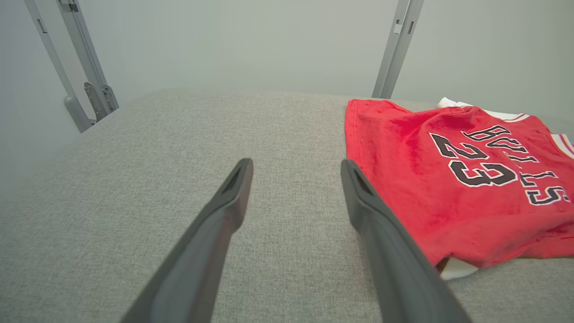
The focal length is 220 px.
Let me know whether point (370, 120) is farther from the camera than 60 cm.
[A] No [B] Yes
A
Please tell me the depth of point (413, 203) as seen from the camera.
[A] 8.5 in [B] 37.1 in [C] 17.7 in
A
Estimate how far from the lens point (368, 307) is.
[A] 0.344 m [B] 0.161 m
B
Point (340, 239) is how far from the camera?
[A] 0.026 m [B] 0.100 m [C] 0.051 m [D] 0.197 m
D
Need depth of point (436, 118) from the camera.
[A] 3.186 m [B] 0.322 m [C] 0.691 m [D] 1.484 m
B
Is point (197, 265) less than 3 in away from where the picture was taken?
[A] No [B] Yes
B
